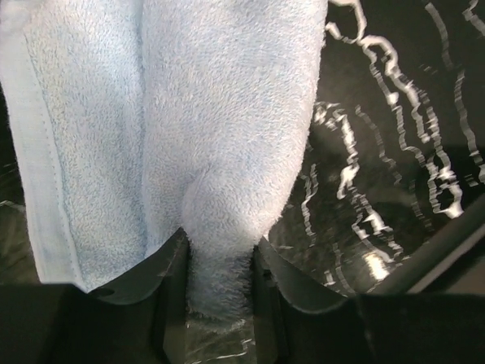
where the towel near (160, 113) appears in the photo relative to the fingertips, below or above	above
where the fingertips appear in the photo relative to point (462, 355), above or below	above
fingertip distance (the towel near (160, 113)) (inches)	2.5
